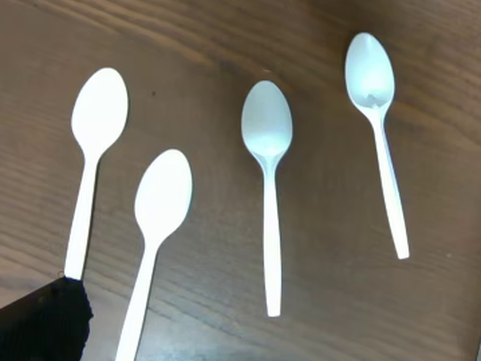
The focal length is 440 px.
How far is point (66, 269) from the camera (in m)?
0.29
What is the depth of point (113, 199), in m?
0.30
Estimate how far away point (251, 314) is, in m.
0.30
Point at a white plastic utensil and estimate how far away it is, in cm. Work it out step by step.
Location: (369, 65)
Endpoints: (362, 34), (399, 258)
Span in the image = √((399 - 362)² + (258 - 34)²) = 227 px
Physical span ≈ 17.0 cm
Distance = focal length · physical span / span in the image = 440 · 17.0 / 227 = 33.0 cm
